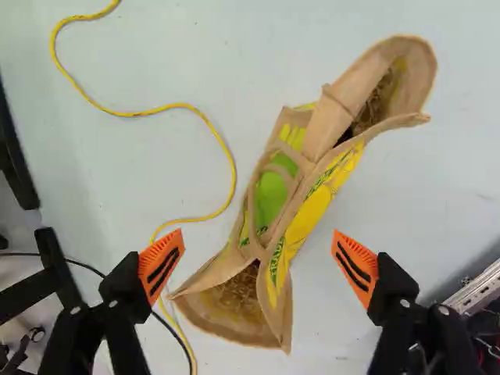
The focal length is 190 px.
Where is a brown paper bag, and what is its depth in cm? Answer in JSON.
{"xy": [237, 297], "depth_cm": 37.6}
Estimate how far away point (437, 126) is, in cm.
43.1
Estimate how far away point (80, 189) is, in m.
0.68
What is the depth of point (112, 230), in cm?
69.5
